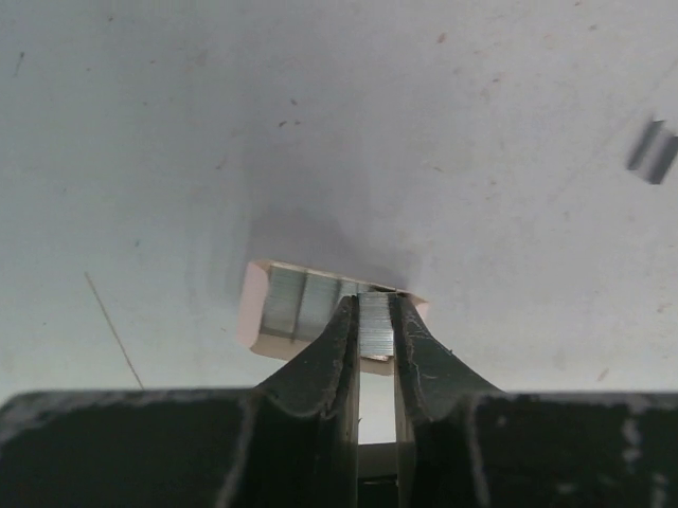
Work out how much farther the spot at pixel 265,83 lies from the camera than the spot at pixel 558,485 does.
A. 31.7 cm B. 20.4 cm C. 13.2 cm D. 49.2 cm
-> C. 13.2 cm
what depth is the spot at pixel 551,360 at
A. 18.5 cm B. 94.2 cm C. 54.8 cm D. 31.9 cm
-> A. 18.5 cm
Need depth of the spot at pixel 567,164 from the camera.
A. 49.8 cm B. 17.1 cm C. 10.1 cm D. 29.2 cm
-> B. 17.1 cm
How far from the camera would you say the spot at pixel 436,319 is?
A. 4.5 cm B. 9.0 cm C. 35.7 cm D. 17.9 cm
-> D. 17.9 cm
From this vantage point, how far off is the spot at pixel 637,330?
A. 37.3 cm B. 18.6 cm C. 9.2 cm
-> B. 18.6 cm
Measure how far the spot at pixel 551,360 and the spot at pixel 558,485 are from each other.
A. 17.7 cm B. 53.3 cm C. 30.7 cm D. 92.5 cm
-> A. 17.7 cm
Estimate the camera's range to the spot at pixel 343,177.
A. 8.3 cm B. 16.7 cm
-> B. 16.7 cm
